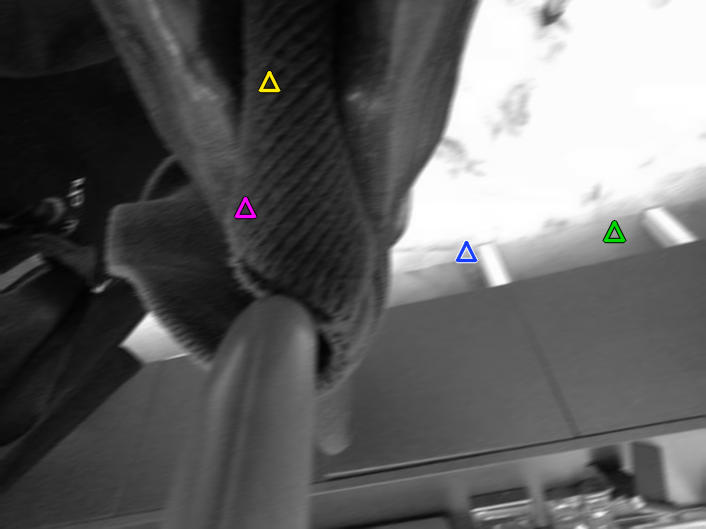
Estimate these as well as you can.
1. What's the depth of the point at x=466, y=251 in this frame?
Around 38.3 in.
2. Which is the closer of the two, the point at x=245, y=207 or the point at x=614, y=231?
The point at x=245, y=207.
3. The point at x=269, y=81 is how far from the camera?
Around 2.2 in.
